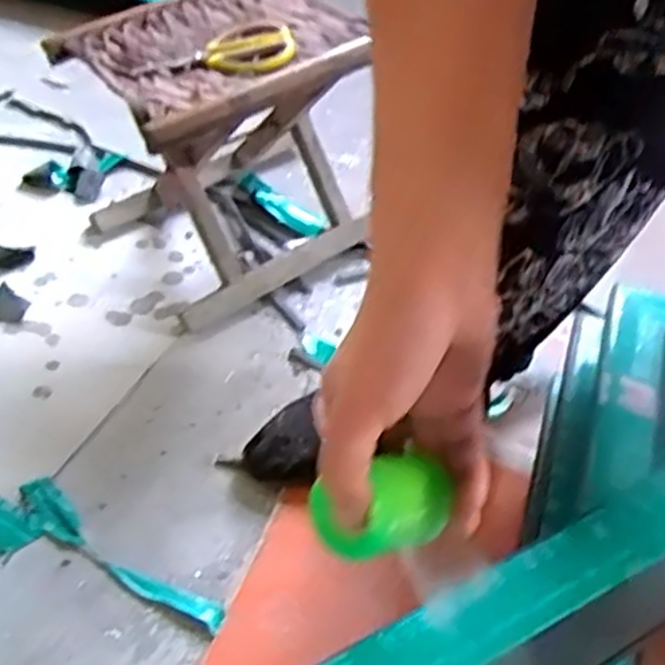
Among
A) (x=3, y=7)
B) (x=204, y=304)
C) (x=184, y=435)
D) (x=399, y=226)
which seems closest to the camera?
(x=399, y=226)

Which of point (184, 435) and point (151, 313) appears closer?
point (184, 435)

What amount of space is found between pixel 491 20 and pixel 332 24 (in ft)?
1.959

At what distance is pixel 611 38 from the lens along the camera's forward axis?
1.552ft

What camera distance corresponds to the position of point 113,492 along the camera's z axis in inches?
31.34

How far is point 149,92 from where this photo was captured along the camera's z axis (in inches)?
32.07

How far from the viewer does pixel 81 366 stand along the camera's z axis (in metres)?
0.896

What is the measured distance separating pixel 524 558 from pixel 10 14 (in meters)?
1.370

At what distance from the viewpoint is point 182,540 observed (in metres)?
0.757

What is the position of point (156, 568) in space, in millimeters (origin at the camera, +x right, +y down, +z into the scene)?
(-158, 213, 736)

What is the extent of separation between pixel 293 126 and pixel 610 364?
0.515 m

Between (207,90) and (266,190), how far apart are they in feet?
1.044

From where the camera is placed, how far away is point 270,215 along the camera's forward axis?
1.088 meters

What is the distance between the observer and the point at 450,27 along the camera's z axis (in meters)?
0.327

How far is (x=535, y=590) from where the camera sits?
445 millimetres

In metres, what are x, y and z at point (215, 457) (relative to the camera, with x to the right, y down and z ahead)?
(-0.118, 0.126, 0.823)

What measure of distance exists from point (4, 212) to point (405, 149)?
86.4cm

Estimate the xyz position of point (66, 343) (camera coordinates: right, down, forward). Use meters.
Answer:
(-0.301, 0.012, 0.921)

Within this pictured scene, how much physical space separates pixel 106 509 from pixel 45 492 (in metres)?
0.061

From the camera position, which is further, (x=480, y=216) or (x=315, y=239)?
(x=315, y=239)

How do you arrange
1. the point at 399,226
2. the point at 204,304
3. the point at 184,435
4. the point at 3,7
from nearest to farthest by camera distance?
1. the point at 399,226
2. the point at 184,435
3. the point at 204,304
4. the point at 3,7

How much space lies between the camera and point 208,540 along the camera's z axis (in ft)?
2.488
